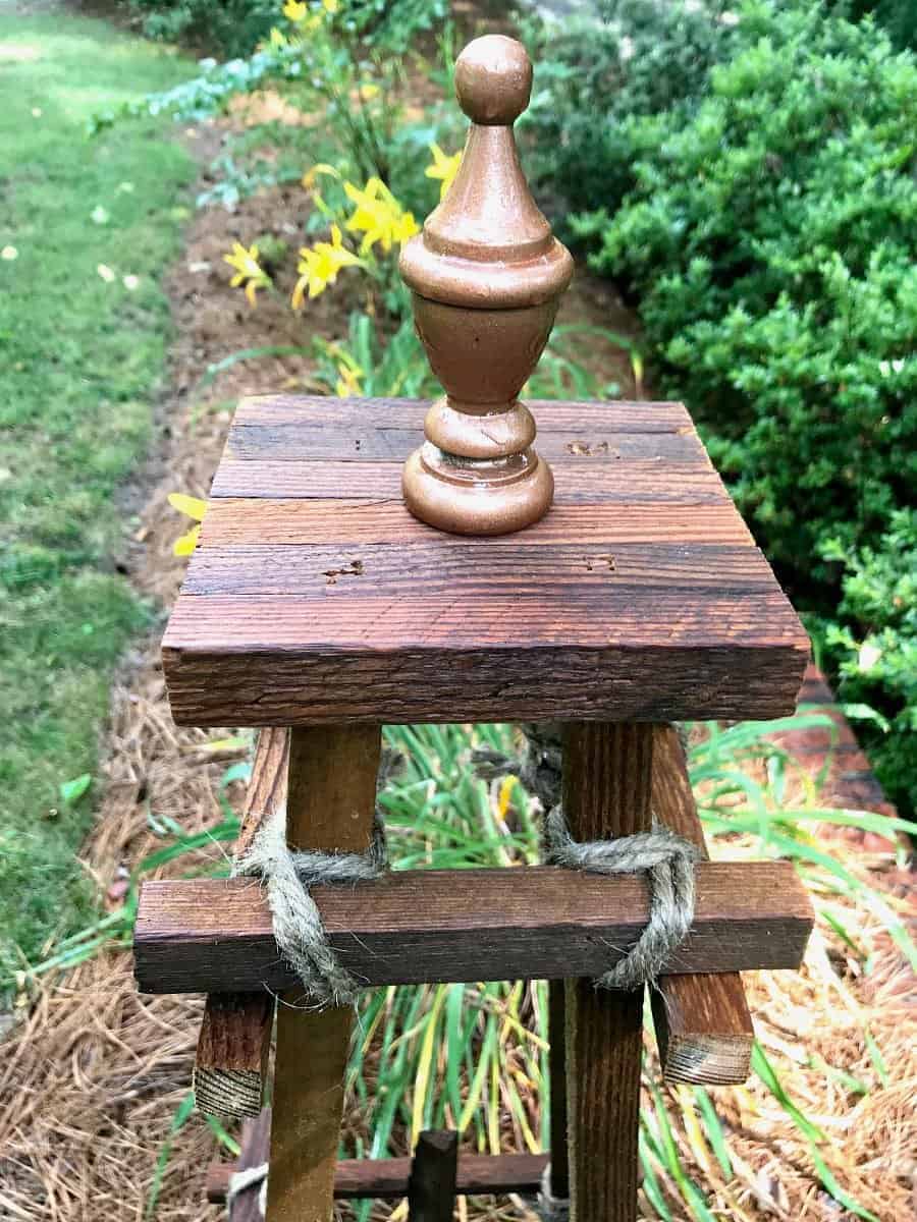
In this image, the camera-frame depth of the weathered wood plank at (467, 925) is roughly 46.1 centimeters.
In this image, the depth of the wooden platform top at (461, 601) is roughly 42.4 centimeters.
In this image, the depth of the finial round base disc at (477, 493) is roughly 44.9 centimeters.
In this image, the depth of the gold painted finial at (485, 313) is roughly 42.2 centimeters.
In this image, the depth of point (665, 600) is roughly 43.0 centimeters.
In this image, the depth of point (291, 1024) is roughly 49.1 centimeters.
